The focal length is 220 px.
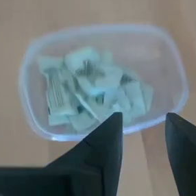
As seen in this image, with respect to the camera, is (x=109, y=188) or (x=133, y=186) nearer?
(x=109, y=188)

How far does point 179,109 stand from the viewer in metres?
0.24

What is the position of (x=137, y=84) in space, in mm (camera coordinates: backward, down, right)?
(-225, -14, 41)

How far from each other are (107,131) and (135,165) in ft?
0.52

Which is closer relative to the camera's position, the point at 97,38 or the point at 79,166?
the point at 79,166

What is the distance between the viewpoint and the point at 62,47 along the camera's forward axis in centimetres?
24.6

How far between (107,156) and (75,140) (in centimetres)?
16.4

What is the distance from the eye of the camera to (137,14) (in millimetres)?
269

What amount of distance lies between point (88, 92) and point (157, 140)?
91 millimetres

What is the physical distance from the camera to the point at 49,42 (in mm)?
245

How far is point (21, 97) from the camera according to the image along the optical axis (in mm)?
227

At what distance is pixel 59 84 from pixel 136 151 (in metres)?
0.10

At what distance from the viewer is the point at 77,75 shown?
0.720 feet

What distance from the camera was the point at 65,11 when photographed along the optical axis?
257 millimetres

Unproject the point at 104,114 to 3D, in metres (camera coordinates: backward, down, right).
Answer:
(-0.220, 0.016, 0.007)

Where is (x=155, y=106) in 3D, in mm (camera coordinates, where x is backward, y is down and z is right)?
(-242, 9, 64)

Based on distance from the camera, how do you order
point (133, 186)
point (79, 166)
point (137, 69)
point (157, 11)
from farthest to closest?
1. point (157, 11)
2. point (137, 69)
3. point (133, 186)
4. point (79, 166)

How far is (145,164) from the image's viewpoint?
227 mm

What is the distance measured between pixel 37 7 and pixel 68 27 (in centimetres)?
4.0

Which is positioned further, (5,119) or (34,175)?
(5,119)

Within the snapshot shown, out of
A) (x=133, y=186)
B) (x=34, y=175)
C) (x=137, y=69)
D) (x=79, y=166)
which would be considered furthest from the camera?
(x=137, y=69)

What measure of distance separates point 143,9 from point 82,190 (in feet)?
0.90

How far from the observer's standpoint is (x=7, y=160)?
0.21 metres
